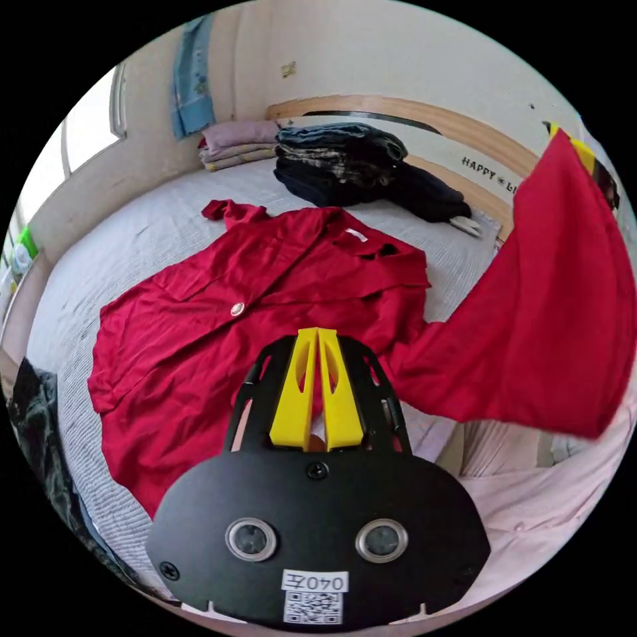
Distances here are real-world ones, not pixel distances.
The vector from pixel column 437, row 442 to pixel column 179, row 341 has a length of 41.9 centimetres.
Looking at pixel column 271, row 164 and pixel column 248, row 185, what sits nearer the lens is pixel column 248, row 185.
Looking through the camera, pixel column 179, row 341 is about 24.1 centimetres away.
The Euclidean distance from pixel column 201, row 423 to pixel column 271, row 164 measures 145.3 centimetres.
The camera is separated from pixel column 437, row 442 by 21.2 centimetres.
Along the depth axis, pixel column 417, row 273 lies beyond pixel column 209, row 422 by 14.5 centimetres.
